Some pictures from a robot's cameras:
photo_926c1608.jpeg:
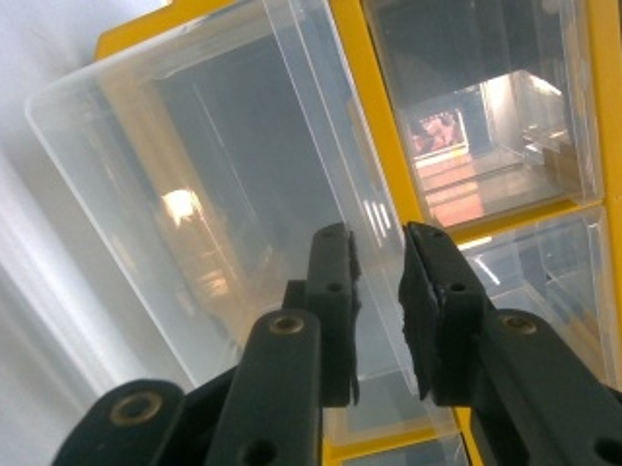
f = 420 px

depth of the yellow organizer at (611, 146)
approx. 17.1 cm
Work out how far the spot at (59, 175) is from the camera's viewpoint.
approx. 14.0 cm
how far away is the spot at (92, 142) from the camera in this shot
approx. 15.1 cm
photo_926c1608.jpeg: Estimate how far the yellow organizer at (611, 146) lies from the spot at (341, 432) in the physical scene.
approx. 21.7 cm
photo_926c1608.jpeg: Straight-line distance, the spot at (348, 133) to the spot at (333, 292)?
approx. 5.9 cm
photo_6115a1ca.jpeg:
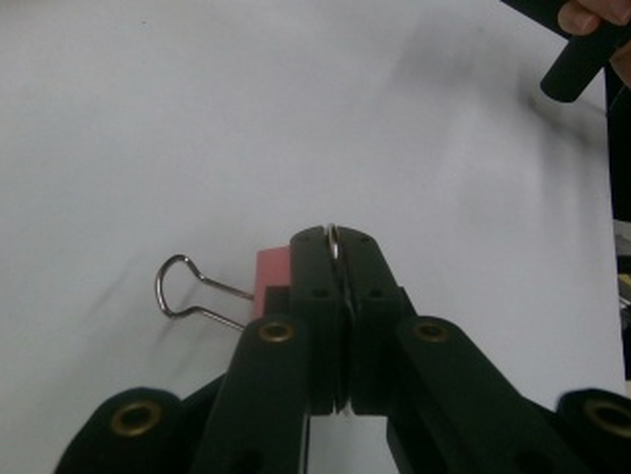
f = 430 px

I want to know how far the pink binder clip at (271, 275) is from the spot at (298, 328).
approx. 3.3 cm
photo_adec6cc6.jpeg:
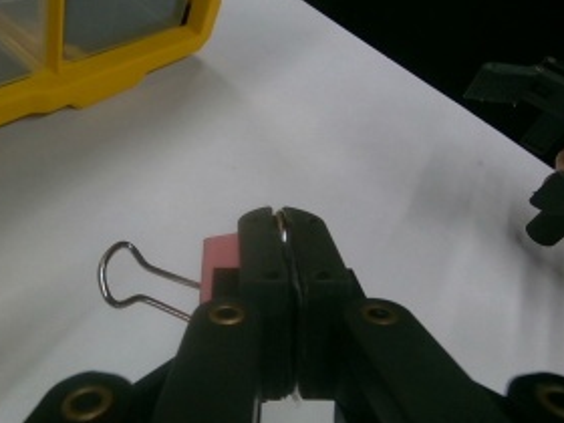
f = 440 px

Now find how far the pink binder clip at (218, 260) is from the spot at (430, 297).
approx. 22.7 cm
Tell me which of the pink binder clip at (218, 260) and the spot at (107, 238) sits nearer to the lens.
the pink binder clip at (218, 260)
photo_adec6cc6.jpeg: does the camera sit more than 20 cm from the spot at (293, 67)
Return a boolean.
true
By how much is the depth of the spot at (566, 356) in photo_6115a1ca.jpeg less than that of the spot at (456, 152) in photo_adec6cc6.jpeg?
24.8 cm
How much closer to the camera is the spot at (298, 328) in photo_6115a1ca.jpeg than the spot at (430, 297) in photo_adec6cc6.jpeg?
22.3 cm
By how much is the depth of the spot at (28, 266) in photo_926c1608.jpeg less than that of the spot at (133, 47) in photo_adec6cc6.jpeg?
17.4 cm
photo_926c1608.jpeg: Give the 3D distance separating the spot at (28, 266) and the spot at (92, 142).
approx. 5.9 cm
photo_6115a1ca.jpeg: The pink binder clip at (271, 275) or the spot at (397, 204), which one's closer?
the pink binder clip at (271, 275)
